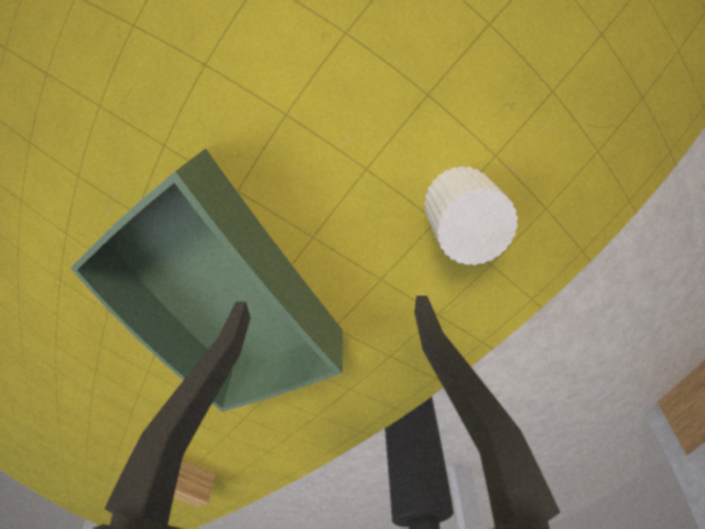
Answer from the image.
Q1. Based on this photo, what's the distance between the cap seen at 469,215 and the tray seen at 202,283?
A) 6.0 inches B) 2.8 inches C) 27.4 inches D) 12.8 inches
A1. A)

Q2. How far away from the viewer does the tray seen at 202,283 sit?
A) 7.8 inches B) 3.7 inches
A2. A)

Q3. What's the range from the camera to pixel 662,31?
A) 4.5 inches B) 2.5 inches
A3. A)

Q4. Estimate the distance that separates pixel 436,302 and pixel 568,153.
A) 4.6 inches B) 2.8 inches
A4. A)

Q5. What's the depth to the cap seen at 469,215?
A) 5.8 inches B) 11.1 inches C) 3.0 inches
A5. A)

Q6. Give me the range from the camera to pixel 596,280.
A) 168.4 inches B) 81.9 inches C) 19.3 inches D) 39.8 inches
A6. D)

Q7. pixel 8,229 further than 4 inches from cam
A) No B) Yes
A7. B)

